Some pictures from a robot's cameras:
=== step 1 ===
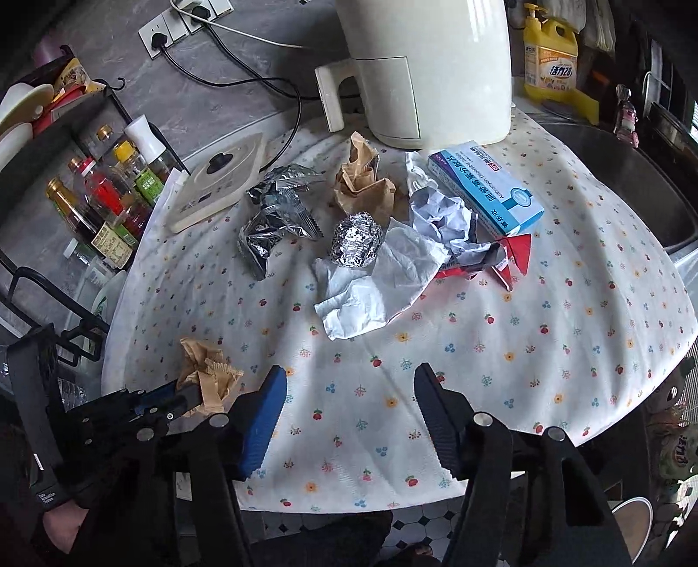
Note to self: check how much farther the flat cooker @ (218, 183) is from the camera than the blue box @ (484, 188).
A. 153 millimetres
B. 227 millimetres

A. 153 millimetres

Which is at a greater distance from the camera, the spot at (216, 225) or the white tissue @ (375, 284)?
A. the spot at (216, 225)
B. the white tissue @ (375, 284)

A. the spot at (216, 225)

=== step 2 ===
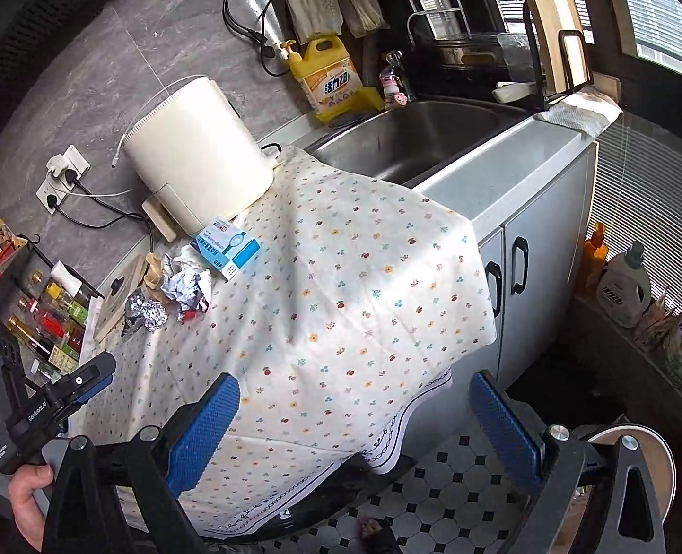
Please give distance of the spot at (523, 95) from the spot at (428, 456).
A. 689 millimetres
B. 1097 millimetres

B. 1097 millimetres

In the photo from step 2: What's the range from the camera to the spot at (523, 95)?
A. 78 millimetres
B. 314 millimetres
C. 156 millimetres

B. 314 millimetres

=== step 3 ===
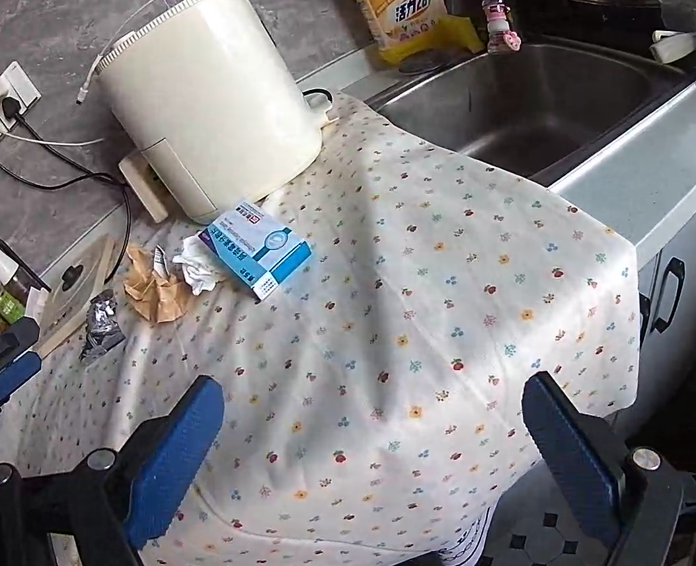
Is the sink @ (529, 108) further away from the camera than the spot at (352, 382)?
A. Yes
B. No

A. Yes

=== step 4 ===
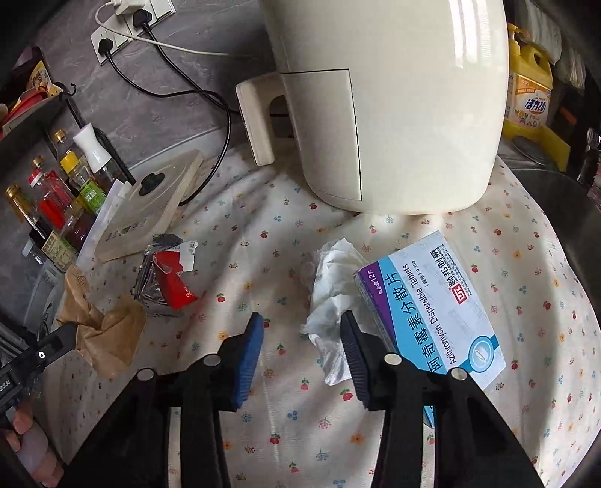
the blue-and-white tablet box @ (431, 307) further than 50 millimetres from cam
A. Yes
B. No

A. Yes

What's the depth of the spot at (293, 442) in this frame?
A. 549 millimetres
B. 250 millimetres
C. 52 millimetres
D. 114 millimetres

D. 114 millimetres

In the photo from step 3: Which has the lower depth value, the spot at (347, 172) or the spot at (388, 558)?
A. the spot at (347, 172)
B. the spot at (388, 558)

B. the spot at (388, 558)

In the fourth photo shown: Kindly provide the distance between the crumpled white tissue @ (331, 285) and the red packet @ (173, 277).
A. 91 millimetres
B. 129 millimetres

B. 129 millimetres

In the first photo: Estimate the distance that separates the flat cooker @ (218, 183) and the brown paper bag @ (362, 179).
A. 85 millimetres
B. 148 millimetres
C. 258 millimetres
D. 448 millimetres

C. 258 millimetres

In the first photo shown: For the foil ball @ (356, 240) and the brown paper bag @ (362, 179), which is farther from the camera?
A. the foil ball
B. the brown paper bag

B. the brown paper bag

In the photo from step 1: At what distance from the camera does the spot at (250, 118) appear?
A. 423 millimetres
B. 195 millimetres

A. 423 millimetres

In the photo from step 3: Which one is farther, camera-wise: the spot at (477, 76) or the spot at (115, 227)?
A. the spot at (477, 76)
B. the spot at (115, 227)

B. the spot at (115, 227)

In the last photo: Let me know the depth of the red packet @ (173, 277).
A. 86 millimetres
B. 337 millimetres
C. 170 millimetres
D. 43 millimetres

C. 170 millimetres

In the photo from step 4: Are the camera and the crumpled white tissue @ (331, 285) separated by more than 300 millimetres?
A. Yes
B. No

B. No

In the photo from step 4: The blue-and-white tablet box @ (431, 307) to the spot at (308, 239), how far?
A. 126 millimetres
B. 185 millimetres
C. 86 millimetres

A. 126 millimetres

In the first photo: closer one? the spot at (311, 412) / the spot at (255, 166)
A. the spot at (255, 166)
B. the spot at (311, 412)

B. the spot at (311, 412)

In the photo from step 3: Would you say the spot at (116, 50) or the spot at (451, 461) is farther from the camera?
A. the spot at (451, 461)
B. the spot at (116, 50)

B. the spot at (116, 50)

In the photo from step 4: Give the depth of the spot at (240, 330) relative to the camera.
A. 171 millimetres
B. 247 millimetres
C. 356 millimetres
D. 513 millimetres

A. 171 millimetres

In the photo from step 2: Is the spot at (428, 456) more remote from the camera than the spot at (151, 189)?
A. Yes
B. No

A. Yes

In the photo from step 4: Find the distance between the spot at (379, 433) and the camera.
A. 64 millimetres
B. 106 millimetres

B. 106 millimetres

